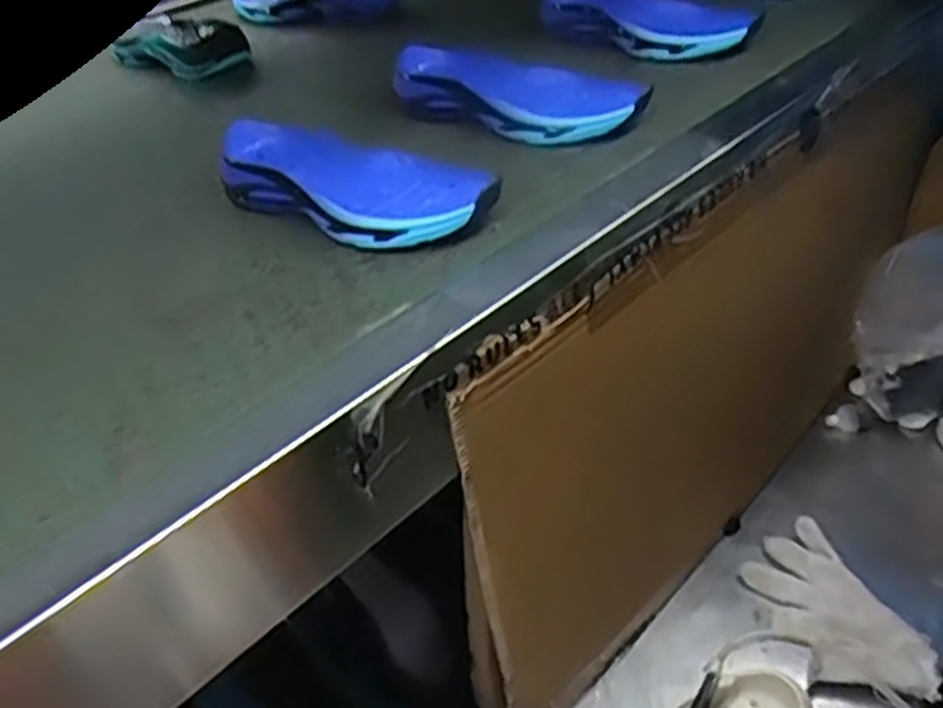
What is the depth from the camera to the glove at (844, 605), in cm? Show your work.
Opposite edges: (772, 536), (930, 700)
Real size across the line of sight: about 20.2 cm
Size in the image = sqrt((930 - 772)^2 + (700 - 536)^2) = 228 px
Focal length: about 840 px
Depth = focal length * real size / size in the image = 840 * 20.2 / 228 = 74.4 cm
